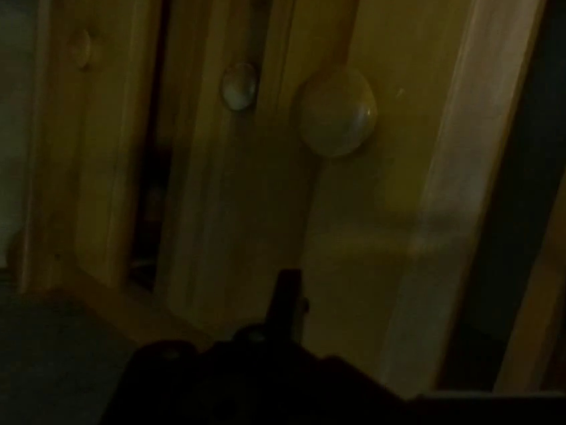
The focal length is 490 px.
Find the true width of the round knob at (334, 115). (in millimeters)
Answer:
about 44 mm
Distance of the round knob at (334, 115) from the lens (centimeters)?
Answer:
about 24 cm
